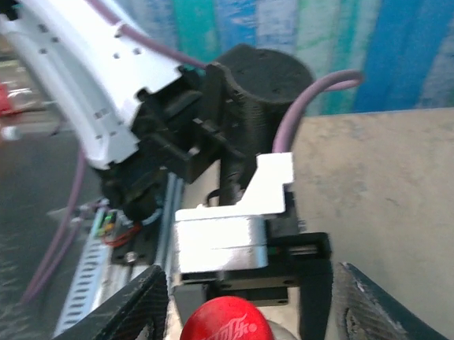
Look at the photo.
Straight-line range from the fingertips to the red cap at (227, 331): 0.016 meters.
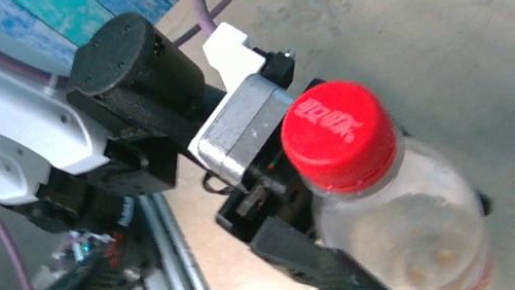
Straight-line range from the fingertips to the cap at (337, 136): 0.047 meters.
